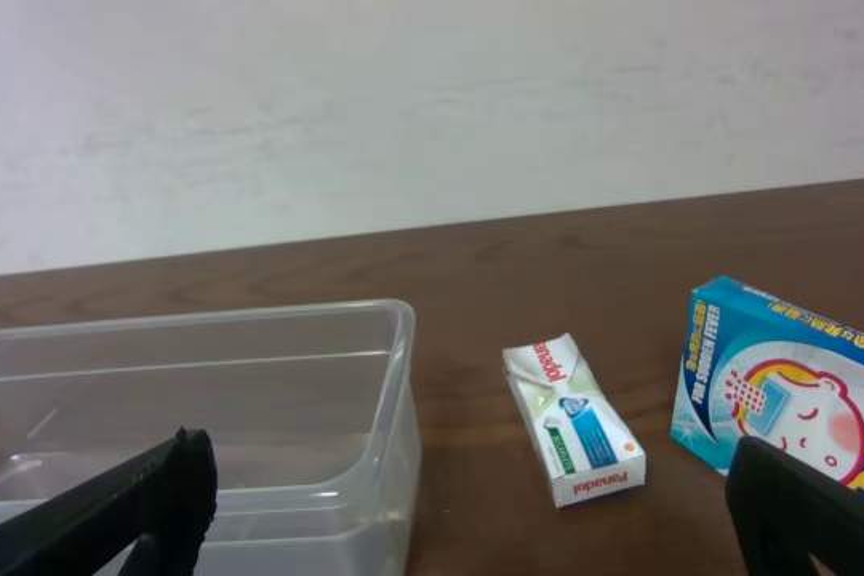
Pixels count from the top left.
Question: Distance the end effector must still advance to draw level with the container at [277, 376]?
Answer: 19.3 centimetres

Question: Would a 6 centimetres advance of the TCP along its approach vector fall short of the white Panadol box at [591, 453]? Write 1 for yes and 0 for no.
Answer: 1

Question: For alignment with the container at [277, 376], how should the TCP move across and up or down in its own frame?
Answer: left: 12.0 centimetres and down: 11.2 centimetres

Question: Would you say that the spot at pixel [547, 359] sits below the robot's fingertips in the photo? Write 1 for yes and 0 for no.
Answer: 0

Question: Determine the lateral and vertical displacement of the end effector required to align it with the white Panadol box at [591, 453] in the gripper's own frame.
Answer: right: 6.2 centimetres and down: 12.0 centimetres

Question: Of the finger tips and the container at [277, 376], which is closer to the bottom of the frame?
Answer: the finger tips

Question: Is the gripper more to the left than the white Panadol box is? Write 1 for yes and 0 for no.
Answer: 1

